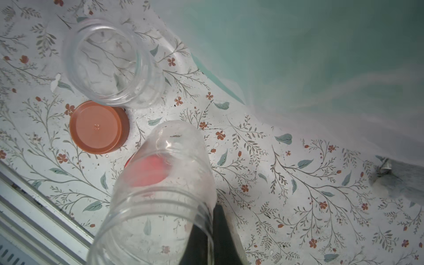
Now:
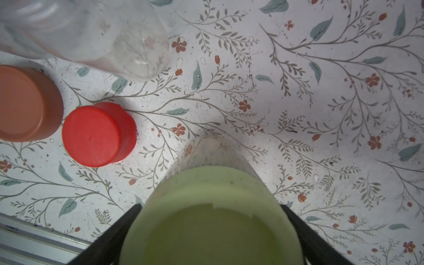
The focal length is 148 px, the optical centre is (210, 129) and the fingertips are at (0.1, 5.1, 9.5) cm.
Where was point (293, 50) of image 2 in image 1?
[285, 168]
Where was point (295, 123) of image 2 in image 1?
[271, 212]
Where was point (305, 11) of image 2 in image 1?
[299, 149]
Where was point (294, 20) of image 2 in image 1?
[292, 152]
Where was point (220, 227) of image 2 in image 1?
out of view
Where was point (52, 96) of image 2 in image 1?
[124, 131]
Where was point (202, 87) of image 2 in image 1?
[224, 166]
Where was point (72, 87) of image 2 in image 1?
[140, 129]
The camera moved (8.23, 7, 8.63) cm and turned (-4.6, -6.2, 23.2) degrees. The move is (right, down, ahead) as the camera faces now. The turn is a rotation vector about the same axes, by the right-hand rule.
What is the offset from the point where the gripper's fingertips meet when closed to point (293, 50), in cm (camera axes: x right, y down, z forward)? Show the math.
Same point in image 1: (285, 168)
Lens distortion: small, but non-square pixels can throw off triangulation
Depth by eye ≈ 18.2 cm
Right of the camera ≈ 10.2 cm
Down from the camera ≈ -9.1 cm
From the fingertips = (right, down, depth) - fingertips = (10.2, -9.1, 18.2) - (0.1, 5.1, 9.5) = (10.1, -14.2, 8.7) cm
If I closed now, would that point be between the fingertips? no
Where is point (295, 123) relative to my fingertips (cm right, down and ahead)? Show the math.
Same point in image 1: (271, 212)
Lens distortion: small, but non-square pixels can throw off triangulation
Depth by eye ≈ 19.3 cm
Right of the camera = (x - centre x) * depth / focal length = (295 - 210) * 19.3 / 148 = 11.1 cm
Down from the camera = (y - centre y) * depth / focal length = (123 - 129) * 19.3 / 148 = -0.8 cm
From the fingertips = (right, down, depth) - fingertips = (11.1, -0.8, 19.3) - (0.1, 5.1, 9.5) = (11.0, -5.9, 9.8) cm
If I closed now, would that point be between the fingertips? no
